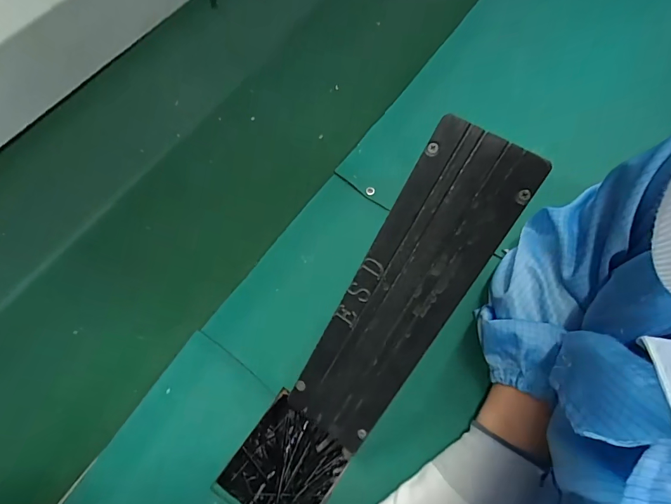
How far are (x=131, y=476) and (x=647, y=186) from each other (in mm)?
479

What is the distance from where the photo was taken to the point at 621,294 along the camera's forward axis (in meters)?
0.26

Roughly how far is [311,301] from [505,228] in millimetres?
210

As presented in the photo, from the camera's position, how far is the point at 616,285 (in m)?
0.27

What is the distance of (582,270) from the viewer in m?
0.31

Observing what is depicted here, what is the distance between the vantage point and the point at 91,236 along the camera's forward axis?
0.44 metres

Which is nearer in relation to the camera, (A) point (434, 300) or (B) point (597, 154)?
(A) point (434, 300)

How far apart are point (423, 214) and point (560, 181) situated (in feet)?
2.42

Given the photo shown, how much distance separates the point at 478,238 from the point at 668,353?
119 millimetres

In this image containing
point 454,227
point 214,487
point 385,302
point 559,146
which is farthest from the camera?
point 559,146

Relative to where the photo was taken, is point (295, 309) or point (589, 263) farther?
point (295, 309)

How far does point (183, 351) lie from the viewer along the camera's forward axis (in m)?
0.37

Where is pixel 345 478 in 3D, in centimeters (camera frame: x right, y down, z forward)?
(0.9, 20.0, 33.1)

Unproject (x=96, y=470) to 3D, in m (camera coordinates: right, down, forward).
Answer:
(-0.214, 0.196, 0.337)

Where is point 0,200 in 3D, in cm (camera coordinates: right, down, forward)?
(-39.0, -6.0, 43.8)

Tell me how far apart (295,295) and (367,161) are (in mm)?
181

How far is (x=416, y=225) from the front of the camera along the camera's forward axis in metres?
0.27

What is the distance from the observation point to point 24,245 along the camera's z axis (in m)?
0.47

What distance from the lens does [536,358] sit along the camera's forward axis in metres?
0.30

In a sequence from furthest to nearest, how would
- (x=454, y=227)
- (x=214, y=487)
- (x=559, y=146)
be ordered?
(x=559, y=146) > (x=214, y=487) > (x=454, y=227)

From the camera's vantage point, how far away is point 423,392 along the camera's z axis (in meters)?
0.36

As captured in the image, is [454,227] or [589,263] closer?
[454,227]

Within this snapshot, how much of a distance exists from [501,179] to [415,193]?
0.06 m
